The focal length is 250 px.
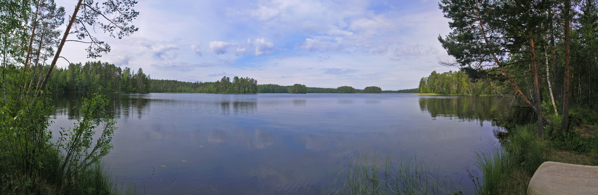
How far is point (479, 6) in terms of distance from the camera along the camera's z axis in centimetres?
1005

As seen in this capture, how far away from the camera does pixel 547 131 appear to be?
1077cm

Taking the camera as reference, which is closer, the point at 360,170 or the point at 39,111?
the point at 39,111

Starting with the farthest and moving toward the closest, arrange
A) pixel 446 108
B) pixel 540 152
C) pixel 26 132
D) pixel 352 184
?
pixel 446 108 > pixel 540 152 > pixel 352 184 > pixel 26 132

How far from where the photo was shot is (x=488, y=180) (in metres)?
6.04

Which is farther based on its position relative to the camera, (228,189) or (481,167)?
(481,167)

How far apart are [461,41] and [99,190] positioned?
13.8 meters

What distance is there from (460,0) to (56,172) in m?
14.4

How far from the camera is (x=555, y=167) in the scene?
4672mm

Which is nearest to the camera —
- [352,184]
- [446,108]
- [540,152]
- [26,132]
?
[26,132]

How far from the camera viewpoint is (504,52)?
10328 millimetres

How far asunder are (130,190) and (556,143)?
14.4 metres

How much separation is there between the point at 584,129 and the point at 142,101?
53.0 m

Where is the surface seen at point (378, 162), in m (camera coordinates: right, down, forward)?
(2.80, 2.29, 8.74)

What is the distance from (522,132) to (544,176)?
849cm

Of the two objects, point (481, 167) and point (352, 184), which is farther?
point (481, 167)

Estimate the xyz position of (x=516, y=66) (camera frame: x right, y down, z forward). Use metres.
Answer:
(12.52, -1.76, 14.23)

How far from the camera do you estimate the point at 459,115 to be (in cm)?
2483

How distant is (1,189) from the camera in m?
4.36

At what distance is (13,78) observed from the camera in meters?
4.45

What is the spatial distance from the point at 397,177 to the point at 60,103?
43224mm

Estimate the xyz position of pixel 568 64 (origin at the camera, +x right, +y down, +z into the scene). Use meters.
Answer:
(9.73, -1.20, 8.93)

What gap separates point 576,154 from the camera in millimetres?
8289
